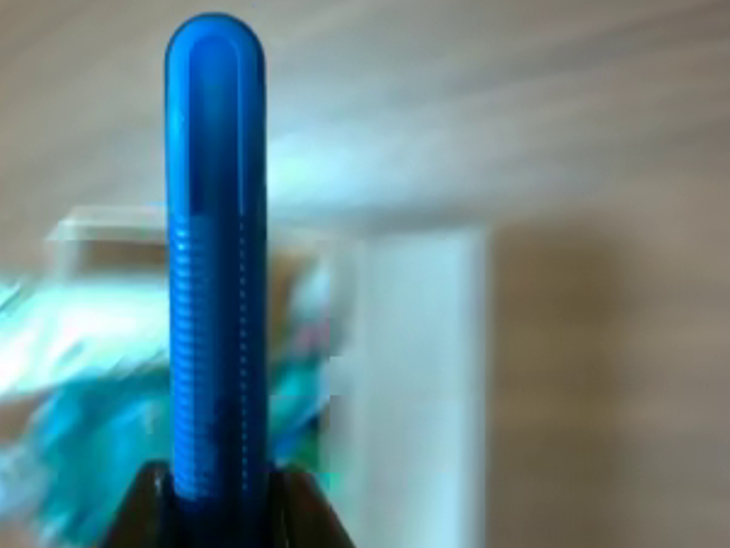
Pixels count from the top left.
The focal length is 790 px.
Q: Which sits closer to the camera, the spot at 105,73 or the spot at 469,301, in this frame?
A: the spot at 469,301
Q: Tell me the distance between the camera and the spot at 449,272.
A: 35.0 cm
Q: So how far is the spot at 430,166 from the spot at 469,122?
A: 2.8 cm
